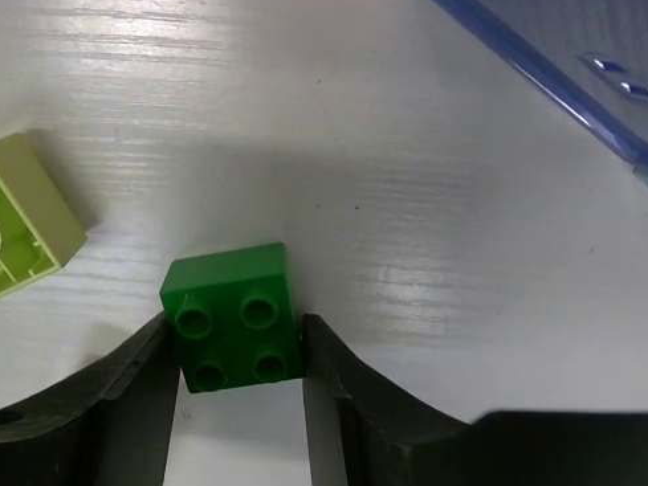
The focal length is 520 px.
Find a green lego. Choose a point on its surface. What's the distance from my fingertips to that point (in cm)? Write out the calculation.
Where the fingertips would meet: at (240, 325), depth ≈ 14.9 cm
Green lego: at (227, 302), depth ≈ 12.7 cm
Ahead = object depth - fingertip depth = 12.7 - 14.9 = -2.2 cm
Right of the fingertips ≈ -0.2 cm
Down from the fingertips ≈ -0.8 cm
Total distance = sqrt(ahead^2 + right^2 + down^2) = sqrt((-2.2)^2 + (-0.2)^2 + (-0.8)^2) = 2.3 cm
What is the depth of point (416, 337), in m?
0.151
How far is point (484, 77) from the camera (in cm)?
12.3
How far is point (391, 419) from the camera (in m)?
0.075
